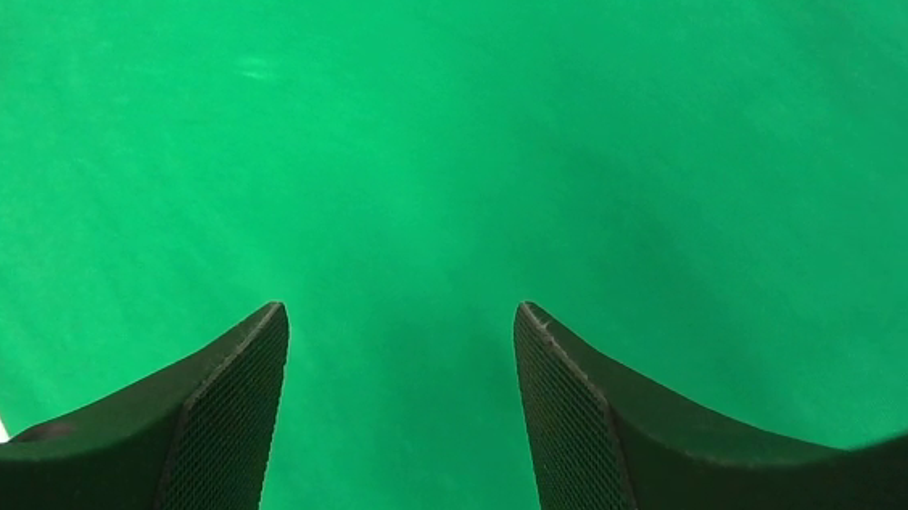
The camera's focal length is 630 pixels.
From the end effector fingertips to the t-shirt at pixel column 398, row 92 it is 3.8 in.
